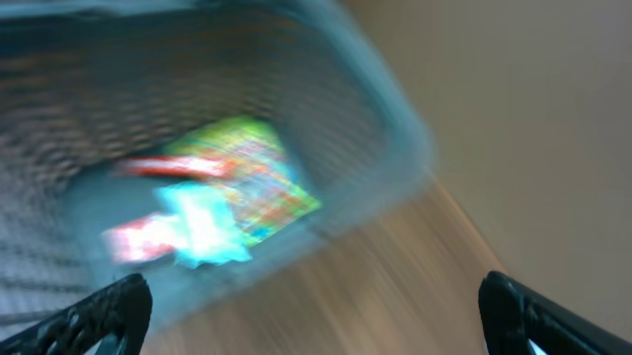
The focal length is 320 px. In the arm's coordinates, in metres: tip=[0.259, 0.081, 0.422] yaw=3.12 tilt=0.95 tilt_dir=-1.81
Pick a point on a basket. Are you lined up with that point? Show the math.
Basket: pixel (117, 80)
Going straight down, the gripper lands at: (228, 326)
Offset right in the image ≈ -0.171 m
Offset up in the image ≈ 0.252 m
Image right, in the arm's axes = (cos(yaw), sin(yaw)) = (cos(3.12), sin(3.12)) = (-1.000, 0.022)
Image up, in the arm's axes = (-sin(yaw), cos(yaw)) = (-0.022, -1.000)
Move = offset right × image right + offset up × image up = -0.171 × (-1.000, 0.022) + 0.252 × (-0.022, -1.000) = (0.165, -0.256) m
New position = tip + move = (0.259, 0.081) + (0.165, -0.256) = (0.424, -0.175) m
Length of the move = √(0.165² + (-0.256)²) = 0.305 m
Lined up (within 0.02 m)? 0.305 ≥ 0.02, so no
